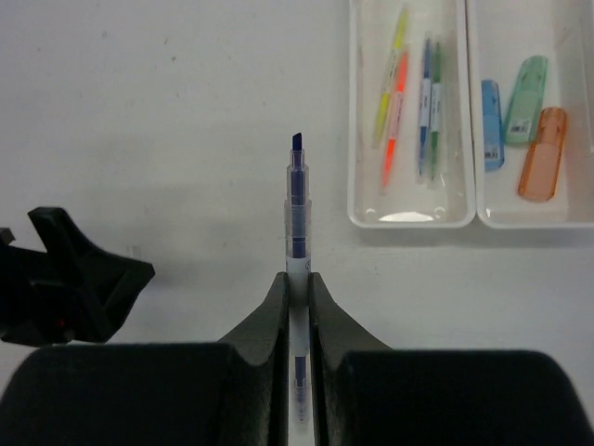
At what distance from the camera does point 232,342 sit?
82 mm

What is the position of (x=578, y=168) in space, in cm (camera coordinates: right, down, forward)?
(22.8, -5.0, 29.9)

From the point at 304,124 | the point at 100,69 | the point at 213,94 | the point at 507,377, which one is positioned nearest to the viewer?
the point at 507,377

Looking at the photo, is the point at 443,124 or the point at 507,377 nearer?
the point at 507,377

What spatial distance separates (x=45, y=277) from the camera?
0.24 metres

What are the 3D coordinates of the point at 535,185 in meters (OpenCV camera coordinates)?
(0.201, -0.038, 0.315)

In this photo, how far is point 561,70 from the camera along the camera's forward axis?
0.33 meters

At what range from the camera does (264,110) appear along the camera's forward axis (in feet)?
1.29

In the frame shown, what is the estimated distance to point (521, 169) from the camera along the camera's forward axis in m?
0.33

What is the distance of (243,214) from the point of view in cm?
38.1

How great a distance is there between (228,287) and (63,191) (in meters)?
0.24

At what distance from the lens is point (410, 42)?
36.5 cm

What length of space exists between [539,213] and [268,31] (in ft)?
1.10

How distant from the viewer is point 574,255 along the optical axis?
313mm

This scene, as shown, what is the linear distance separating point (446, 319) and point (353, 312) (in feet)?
0.28

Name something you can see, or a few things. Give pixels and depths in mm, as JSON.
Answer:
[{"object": "matte white table", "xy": [139, 111], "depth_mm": 425}]

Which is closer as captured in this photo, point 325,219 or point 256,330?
point 256,330

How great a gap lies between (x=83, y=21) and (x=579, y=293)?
627 mm
